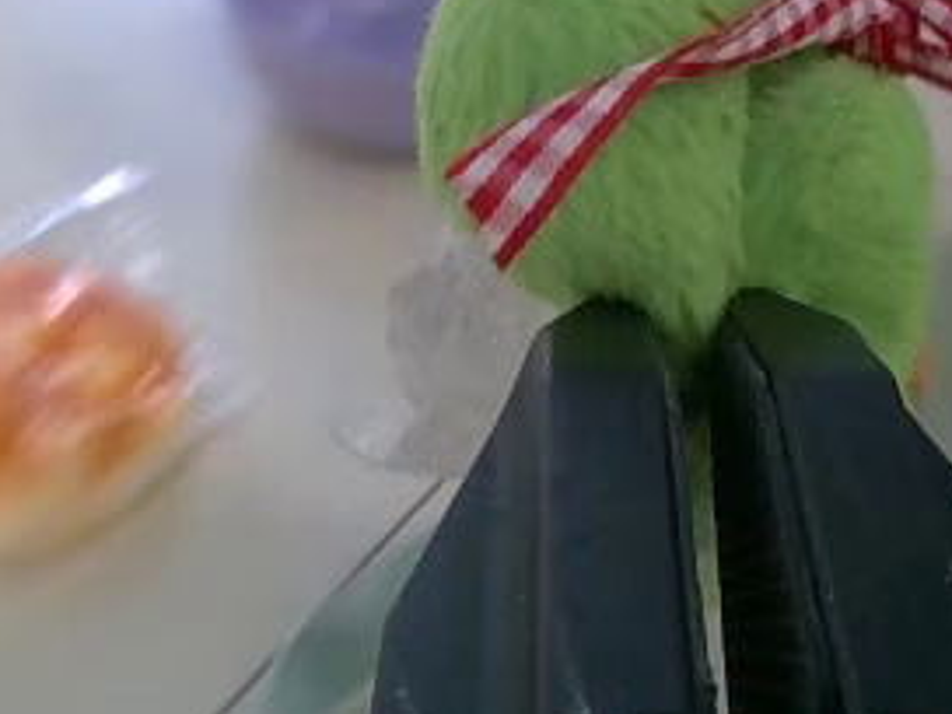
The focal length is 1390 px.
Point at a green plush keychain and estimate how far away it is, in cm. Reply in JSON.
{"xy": [673, 124], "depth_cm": 9.8}
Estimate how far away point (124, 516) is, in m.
0.36
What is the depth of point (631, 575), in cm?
6.6
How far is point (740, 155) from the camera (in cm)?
10.2
